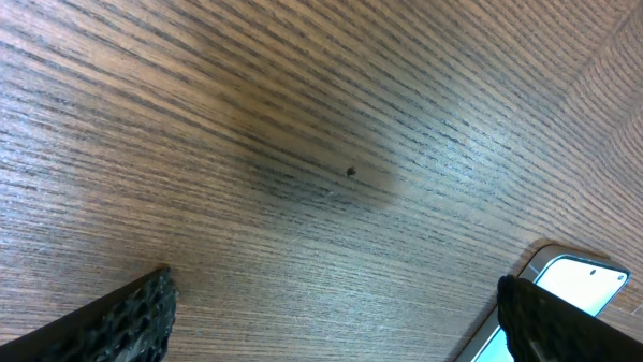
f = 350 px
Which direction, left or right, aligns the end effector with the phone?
right
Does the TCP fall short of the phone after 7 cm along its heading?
no
